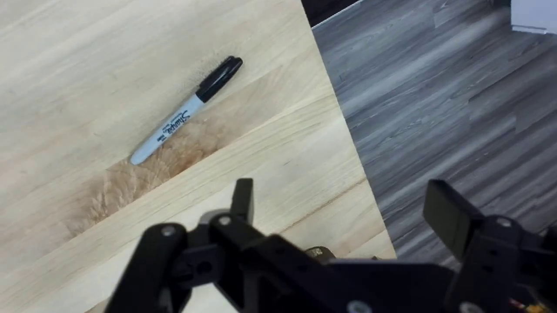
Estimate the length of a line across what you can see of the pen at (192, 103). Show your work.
Real size ≈ 13.7 cm
Edge pixels: (132, 164), (238, 58)
Size in the image = √((238 - 132)² + (164 - 58)²) = 150 px
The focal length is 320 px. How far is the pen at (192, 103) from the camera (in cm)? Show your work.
Depth = focal length · real size / size in the image = 320 · 13.7 / 150 = 29.2 cm
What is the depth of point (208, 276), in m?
0.116
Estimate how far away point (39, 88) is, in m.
0.251
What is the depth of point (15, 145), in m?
0.263
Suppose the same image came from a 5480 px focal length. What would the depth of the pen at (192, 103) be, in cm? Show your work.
Depth = focal length · real size / size in the image = 5480 · 13.7 / 150 = 500.5 cm
